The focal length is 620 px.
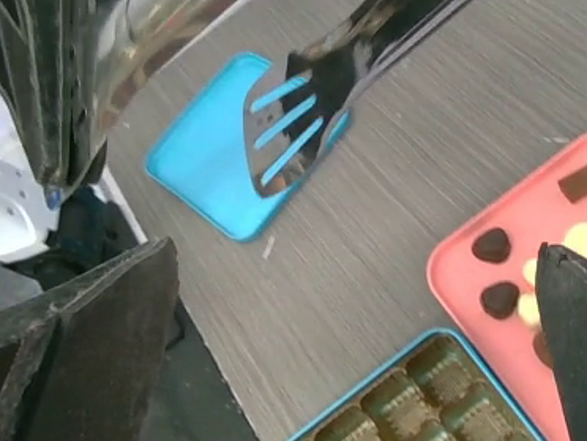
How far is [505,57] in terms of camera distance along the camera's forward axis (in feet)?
1.960

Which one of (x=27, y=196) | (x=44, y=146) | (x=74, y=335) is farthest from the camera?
(x=27, y=196)

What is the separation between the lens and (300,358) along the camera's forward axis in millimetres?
557

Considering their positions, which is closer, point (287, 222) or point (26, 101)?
point (26, 101)

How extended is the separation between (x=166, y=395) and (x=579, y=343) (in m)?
0.526

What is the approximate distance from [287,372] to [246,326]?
6.2cm

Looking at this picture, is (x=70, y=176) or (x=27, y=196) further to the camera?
(x=27, y=196)

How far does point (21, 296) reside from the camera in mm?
720

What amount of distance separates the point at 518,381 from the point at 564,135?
22.6cm

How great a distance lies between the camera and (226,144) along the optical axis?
0.695 meters

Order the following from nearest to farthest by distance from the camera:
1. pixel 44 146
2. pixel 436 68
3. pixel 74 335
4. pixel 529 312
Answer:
1. pixel 74 335
2. pixel 44 146
3. pixel 529 312
4. pixel 436 68

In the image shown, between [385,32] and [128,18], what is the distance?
0.194ft

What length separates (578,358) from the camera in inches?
4.60

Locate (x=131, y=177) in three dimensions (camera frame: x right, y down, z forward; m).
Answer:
(-0.183, -0.050, 0.732)

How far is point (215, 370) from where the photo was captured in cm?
58.6

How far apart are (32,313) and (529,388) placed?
0.439 meters

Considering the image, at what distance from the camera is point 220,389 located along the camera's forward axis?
57.6 centimetres

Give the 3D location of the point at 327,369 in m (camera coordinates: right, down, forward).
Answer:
(0.031, 0.127, 0.543)

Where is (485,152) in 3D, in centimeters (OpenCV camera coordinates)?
(18.1, -6.4, 56.4)

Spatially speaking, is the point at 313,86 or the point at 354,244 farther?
the point at 354,244

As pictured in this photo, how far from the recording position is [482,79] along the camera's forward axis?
0.598 metres

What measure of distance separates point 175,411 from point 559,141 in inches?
16.77

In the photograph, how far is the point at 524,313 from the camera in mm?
477
